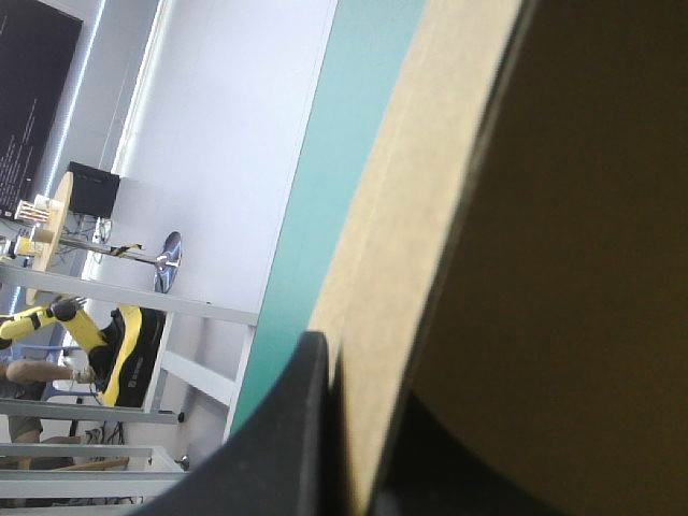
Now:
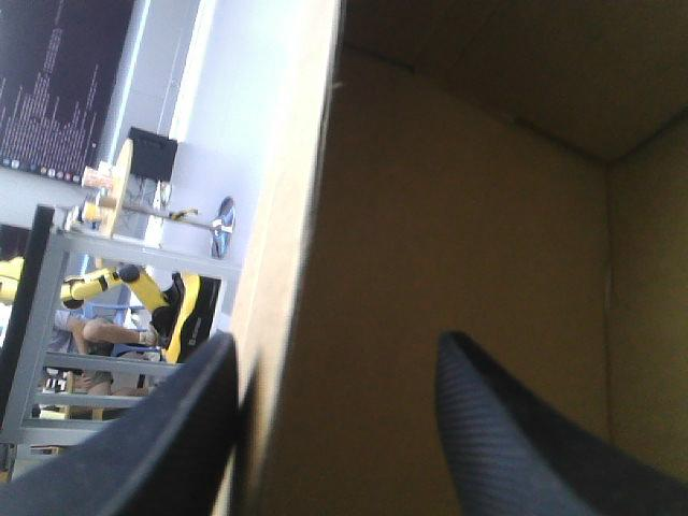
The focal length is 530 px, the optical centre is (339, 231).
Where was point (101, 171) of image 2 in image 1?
[37, 204]
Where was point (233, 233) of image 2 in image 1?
[180, 269]
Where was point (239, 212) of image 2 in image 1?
[186, 247]
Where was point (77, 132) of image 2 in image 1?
[11, 166]
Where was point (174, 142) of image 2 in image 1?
[117, 177]
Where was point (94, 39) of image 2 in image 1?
[34, 71]
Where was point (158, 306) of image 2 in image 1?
[95, 346]
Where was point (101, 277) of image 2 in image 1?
[33, 314]
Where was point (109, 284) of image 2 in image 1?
[41, 322]
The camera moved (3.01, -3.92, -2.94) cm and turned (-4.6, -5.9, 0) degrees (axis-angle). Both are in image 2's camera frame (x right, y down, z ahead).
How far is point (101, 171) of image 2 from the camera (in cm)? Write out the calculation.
In image 1: (37, 204)
Lens distortion: small
Corrected for the turn = (37, 204) rotated by (4.6, 5.9, 0) degrees = (104, 164)
Disparity in y = 164 - 171 = -7 px, too small to triangulate
Estimated depth ≈ 285.8 cm
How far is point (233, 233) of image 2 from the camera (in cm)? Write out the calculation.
In image 1: (180, 269)
Lens distortion: small
Corrected for the turn = (180, 269) rotated by (4.6, 5.9, 0) degrees = (238, 226)
Disparity in y = 226 - 233 = -7 px, too small to triangulate
Estimated depth ≈ 253.8 cm
